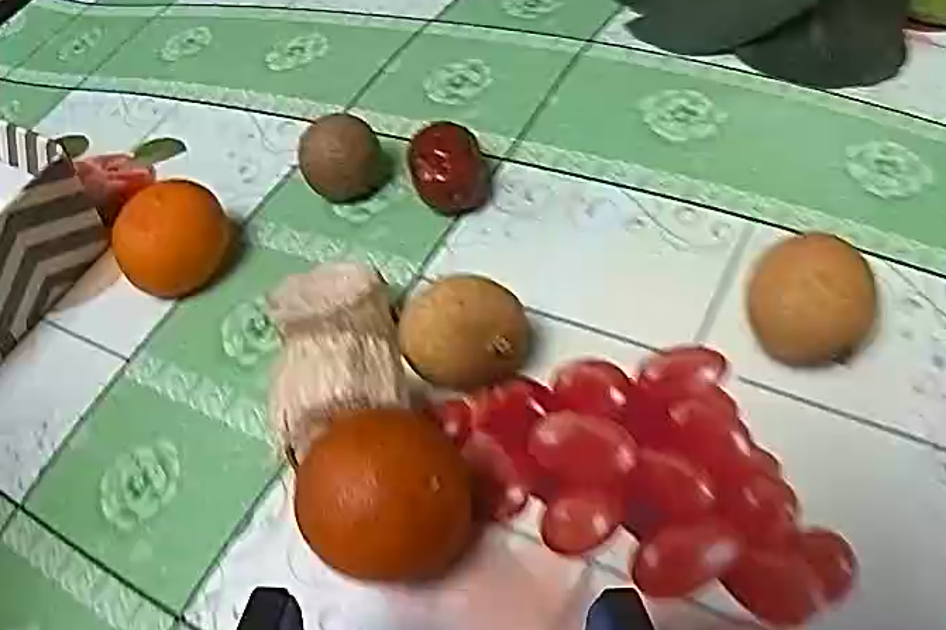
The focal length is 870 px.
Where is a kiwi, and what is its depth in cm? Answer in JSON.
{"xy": [340, 154], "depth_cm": 21.8}
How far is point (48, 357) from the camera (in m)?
0.22
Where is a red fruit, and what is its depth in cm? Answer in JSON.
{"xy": [677, 561], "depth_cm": 15.2}
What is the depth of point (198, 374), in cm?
20.5
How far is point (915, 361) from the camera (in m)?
0.16
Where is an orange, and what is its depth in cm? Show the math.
Location: (379, 478)
Endpoints: (295, 494), (471, 494)
Span in pixels = 471 - 295 = 176 px
True span ≈ 3.0 cm
Depth = focal length · true span / span in pixels = 870 · 3.0 / 176 = 14.8 cm
